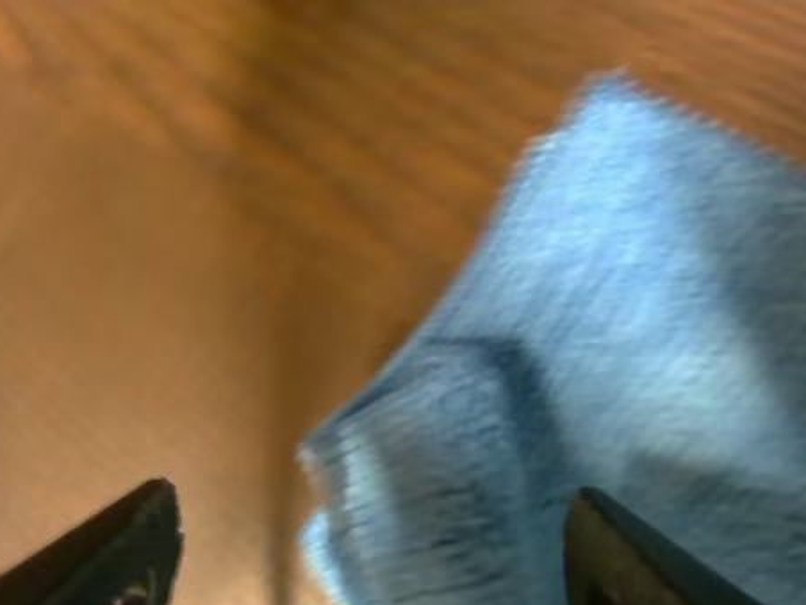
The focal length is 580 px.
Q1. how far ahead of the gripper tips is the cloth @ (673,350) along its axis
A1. About 0.049 m.

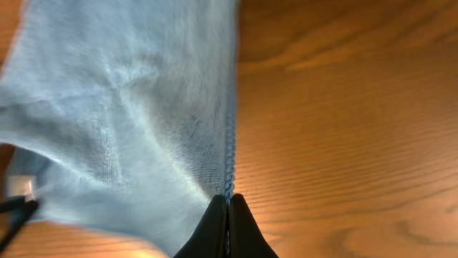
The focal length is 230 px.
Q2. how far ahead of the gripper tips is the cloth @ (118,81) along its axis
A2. About 0.159 m.

